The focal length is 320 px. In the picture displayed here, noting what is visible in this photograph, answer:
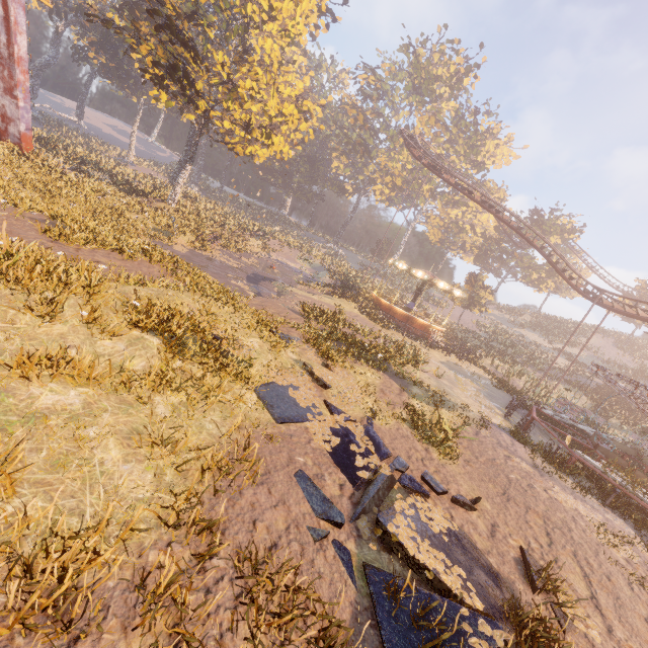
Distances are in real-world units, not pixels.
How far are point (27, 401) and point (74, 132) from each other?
71816mm

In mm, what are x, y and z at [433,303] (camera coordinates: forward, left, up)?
(53531, -18150, 3429)

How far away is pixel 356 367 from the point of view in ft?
40.6

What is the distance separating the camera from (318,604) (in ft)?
12.9

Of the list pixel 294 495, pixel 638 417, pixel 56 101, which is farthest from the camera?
pixel 56 101

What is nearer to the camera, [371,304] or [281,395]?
[281,395]

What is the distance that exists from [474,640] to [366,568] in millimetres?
1447

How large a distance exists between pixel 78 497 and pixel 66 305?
4.54 meters

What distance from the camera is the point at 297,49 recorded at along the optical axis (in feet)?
181

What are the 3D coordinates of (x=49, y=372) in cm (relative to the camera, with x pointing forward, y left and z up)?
(545, 462, -81)

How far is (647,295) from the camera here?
5291cm

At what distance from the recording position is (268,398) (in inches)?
307

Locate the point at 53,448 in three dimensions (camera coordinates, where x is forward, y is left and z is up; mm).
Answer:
(4258, 3559, -1630)

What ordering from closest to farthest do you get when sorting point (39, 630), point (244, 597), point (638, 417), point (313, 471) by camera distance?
1. point (39, 630)
2. point (244, 597)
3. point (313, 471)
4. point (638, 417)

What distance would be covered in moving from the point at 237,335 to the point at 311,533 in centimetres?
624

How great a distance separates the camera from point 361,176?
64.4m

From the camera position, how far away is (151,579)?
341cm

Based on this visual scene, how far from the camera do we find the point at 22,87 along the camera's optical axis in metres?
18.6

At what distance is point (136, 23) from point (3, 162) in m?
11.3

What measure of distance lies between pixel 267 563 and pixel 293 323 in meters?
9.68

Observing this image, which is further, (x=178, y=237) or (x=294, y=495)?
(x=178, y=237)

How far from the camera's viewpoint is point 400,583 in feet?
14.7

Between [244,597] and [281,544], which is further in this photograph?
[281,544]
